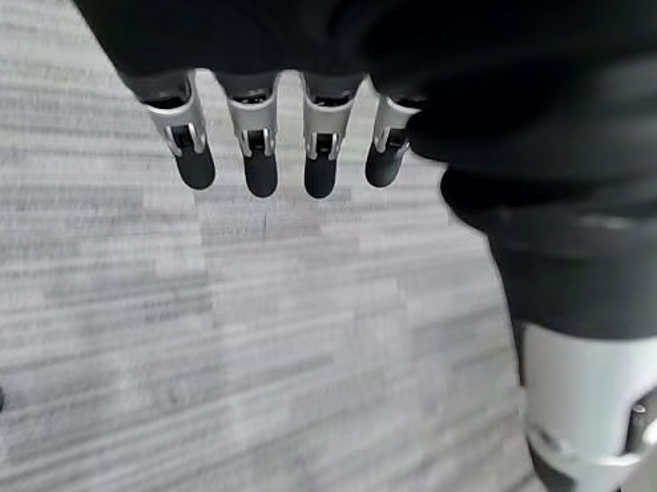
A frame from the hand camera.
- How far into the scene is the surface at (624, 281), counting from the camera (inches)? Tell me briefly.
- Estimated at 3.2 inches.
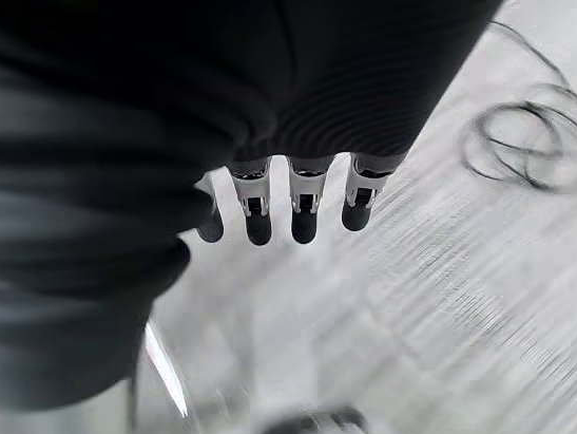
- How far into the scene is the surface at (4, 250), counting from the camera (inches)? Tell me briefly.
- Estimated at 2.0 inches.
